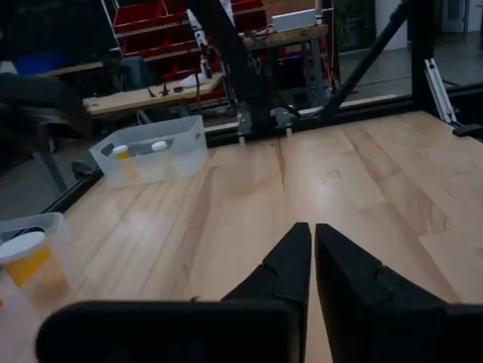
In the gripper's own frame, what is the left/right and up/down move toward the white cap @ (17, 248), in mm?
279mm left, 113mm down

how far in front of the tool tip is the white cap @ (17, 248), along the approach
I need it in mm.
182mm

